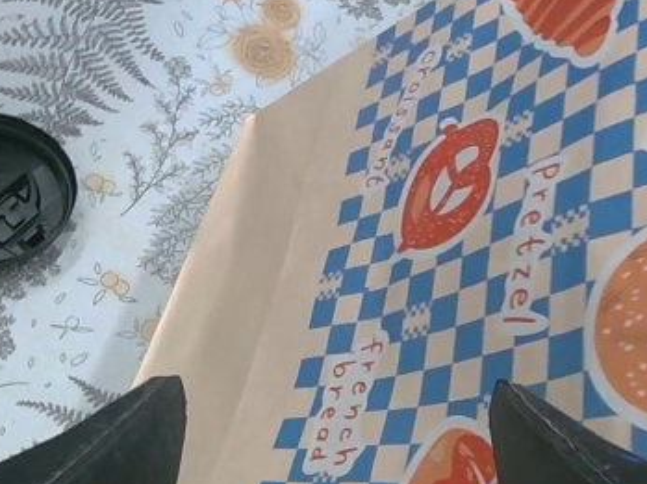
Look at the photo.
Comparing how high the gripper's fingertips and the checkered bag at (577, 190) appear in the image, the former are lower.
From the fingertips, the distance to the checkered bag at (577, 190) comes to 10.2 cm.
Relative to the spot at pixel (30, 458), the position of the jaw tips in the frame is higher.
